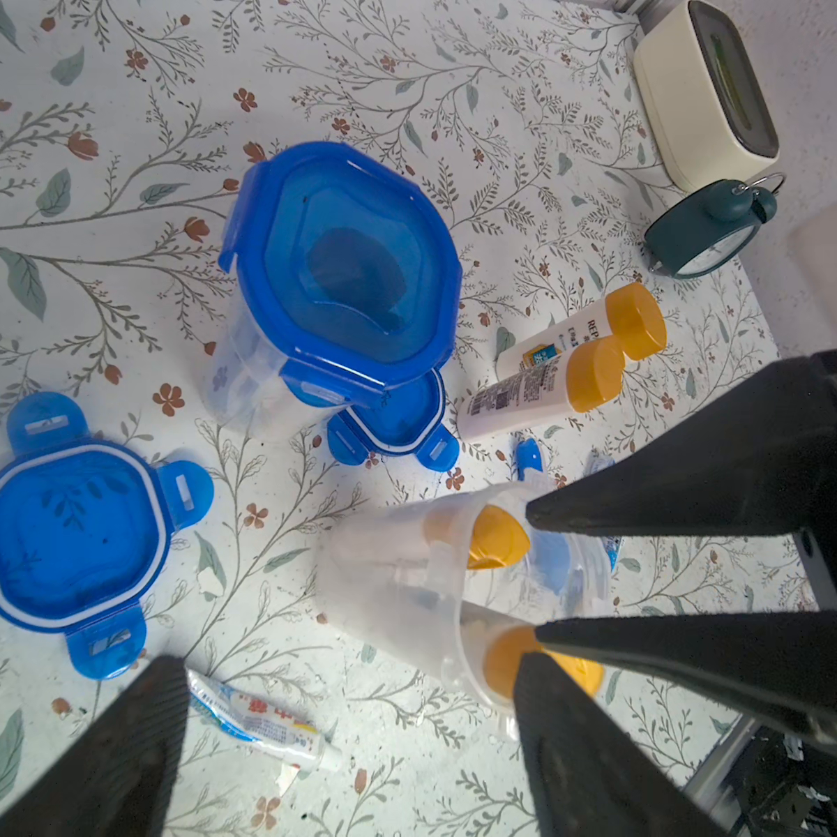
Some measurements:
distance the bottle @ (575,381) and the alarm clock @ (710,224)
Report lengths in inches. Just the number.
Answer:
13.4
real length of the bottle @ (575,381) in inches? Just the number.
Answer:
4.6
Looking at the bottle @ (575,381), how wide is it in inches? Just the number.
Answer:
1.3
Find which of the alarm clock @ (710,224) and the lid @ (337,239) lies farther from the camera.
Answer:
alarm clock
